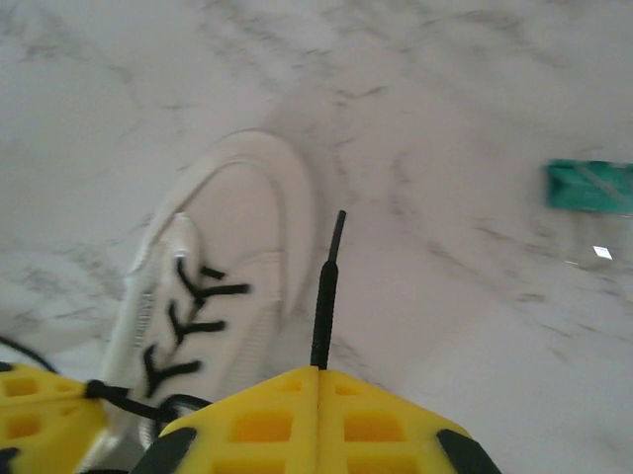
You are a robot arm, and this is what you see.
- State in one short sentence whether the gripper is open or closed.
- The gripper is closed.
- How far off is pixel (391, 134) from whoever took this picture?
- Around 22.8 cm.
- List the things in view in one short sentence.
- A white shoe with black laces, a green and clear object at the right edge, and a yellow gripper with a black tip are on or above a white marbled surface.
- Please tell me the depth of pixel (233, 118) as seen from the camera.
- Around 23.7 cm.
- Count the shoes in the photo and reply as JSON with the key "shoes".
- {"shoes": 1}
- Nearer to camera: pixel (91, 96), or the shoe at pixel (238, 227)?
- The shoe at pixel (238, 227).
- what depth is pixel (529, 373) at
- Around 21.2 cm.
